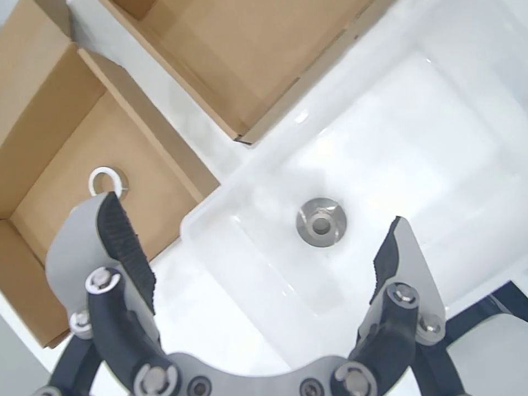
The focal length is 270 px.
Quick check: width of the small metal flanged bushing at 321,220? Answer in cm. Around 5.4 centimeters.
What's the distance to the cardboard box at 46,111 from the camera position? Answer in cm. Around 30.9 centimeters.
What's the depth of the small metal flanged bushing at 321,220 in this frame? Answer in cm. Around 28.2 centimeters.
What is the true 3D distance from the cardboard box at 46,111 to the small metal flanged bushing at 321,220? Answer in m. Around 0.351 meters.
